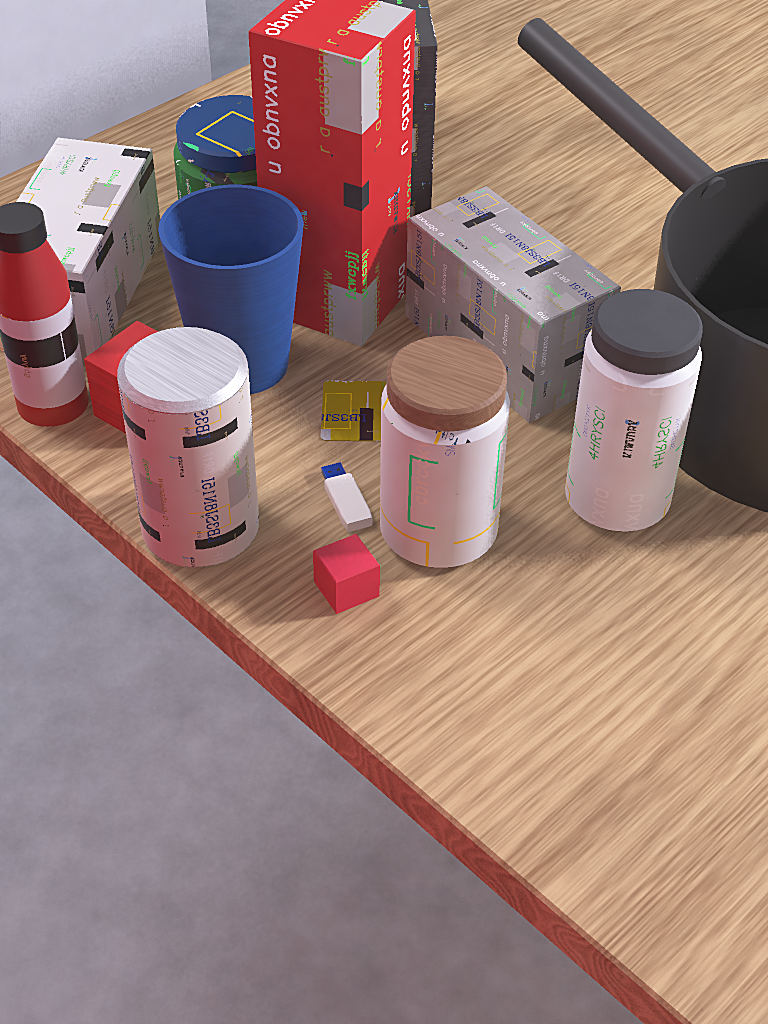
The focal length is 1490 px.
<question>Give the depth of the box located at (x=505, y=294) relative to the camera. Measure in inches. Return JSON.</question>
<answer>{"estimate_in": 34.1}</answer>
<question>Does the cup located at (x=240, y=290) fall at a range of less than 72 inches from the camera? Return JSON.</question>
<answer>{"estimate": true}</answer>
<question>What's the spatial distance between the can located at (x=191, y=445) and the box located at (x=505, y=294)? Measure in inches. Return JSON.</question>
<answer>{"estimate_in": 8.9}</answer>
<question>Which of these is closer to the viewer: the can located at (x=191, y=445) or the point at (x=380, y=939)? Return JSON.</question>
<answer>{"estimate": "can located at (x=191, y=445)"}</answer>
